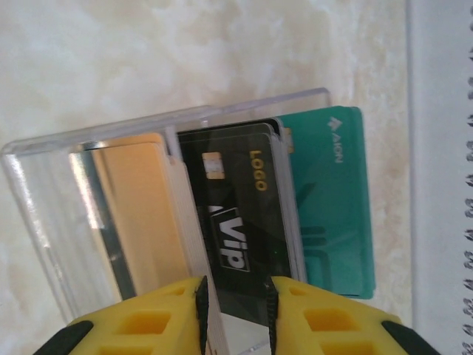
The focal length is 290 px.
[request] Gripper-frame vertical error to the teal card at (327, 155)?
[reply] Up: 3.0 centimetres
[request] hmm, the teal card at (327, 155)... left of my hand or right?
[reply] Right
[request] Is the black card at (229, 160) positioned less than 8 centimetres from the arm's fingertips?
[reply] Yes
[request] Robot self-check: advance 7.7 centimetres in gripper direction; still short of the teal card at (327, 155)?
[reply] No
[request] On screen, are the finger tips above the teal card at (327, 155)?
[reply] No
